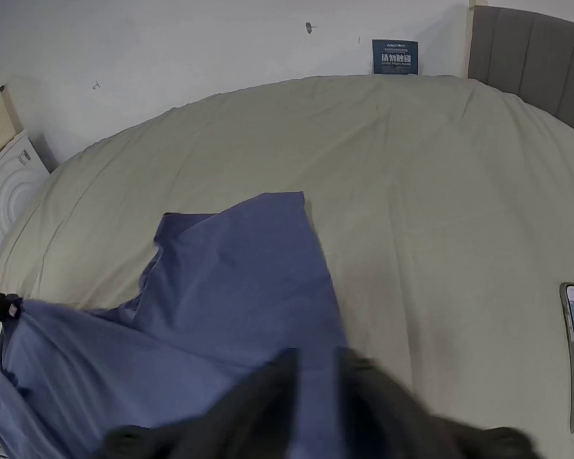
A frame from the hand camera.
Operator: Find the depth of pixel (x=199, y=385). Measure in millimeters.
Robot: 151 mm
Operator: distance camera pixel (x=243, y=280)
Measure in millimeters.
Robot: 199 mm
Operator: Under 70 mm from the camera, pixel (x=182, y=400)? (yes/no)
Robot: no
